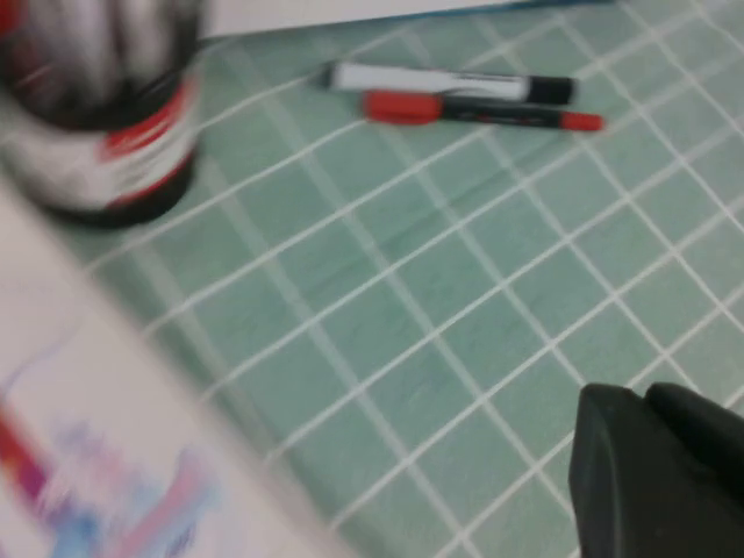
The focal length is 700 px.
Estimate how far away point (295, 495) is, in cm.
29.6
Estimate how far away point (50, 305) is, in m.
0.303
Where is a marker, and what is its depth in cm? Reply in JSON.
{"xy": [350, 76], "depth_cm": 37.0}
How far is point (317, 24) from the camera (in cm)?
37.9
